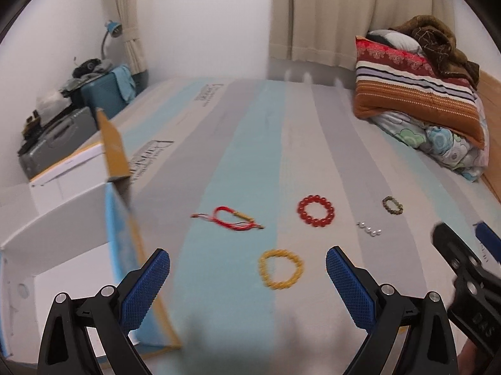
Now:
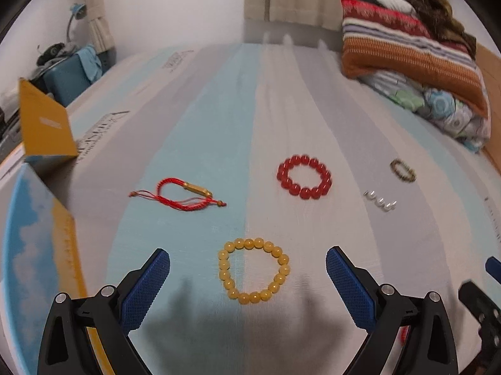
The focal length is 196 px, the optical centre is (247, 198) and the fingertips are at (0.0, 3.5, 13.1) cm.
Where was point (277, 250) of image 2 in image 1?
[296, 257]
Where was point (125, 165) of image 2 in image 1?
[183, 192]
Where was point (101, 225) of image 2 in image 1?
[168, 236]
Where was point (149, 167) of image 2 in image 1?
[204, 196]
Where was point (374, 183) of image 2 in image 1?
[366, 215]
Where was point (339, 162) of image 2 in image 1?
[341, 199]
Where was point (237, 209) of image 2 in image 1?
[271, 231]
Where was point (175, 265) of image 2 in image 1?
[229, 267]
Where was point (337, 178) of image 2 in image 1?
[338, 212]
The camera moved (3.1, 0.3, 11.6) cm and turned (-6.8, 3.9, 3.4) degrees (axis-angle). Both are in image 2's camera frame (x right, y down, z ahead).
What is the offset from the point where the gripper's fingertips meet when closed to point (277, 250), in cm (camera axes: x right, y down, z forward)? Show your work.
Match in image 1: (296, 257)
Lens distortion: too large to triangulate
Depth ≈ 18.3 cm
Right of the camera ≈ 2.9 cm
Down from the camera ≈ 5.0 cm
Offset = (right, down, depth) - fingertips = (2.9, 5.0, 18.3) - (0.0, 3.5, 13.1) = (2.9, 1.5, 5.2) cm
If I closed now, would that point be between the fingertips? no
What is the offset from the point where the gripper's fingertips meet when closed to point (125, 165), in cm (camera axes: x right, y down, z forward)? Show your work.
Match in image 1: (183, 192)
Lens distortion: too large to triangulate
Depth ≈ 26.8 cm
Right of the camera ≈ -19.5 cm
Down from the camera ≈ -5.2 cm
Offset = (right, down, depth) - fingertips = (-19.5, -5.2, 26.8) - (0.0, 3.5, 13.1) = (-19.5, -8.7, 13.7) cm
If I closed now, would that point be between the fingertips? no
